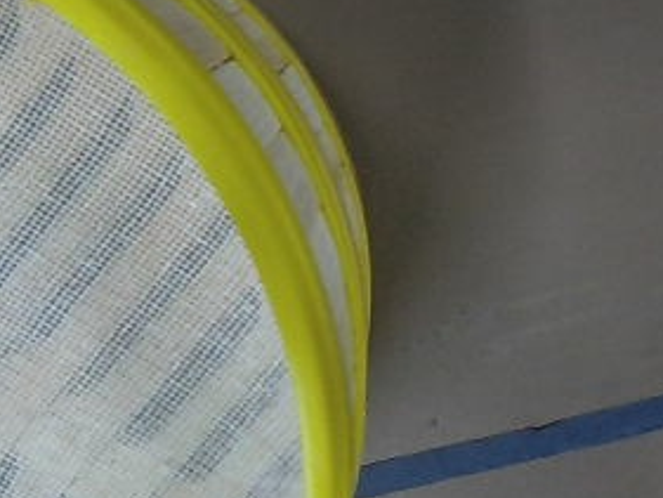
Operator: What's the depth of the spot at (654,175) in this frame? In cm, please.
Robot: The range from the camera to the spot at (654,175) is 29.1 cm.
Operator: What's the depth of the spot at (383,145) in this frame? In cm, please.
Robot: The range from the camera to the spot at (383,145) is 29.3 cm.
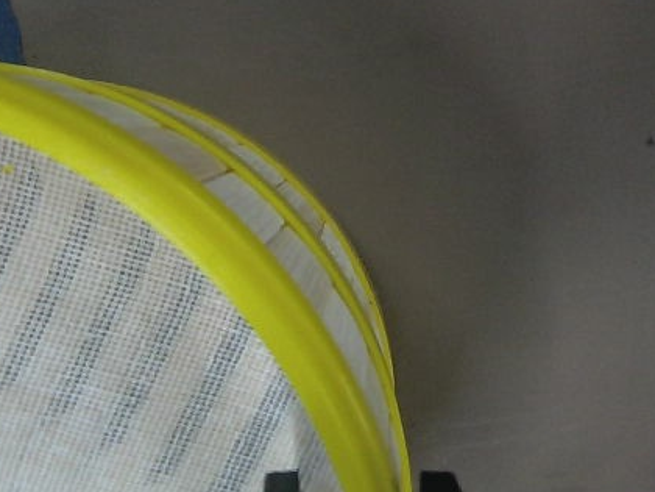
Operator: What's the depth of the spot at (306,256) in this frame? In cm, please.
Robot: The range from the camera to the spot at (306,256) is 14.9 cm.
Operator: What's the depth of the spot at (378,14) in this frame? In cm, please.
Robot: The range from the camera to the spot at (378,14) is 22.6 cm.
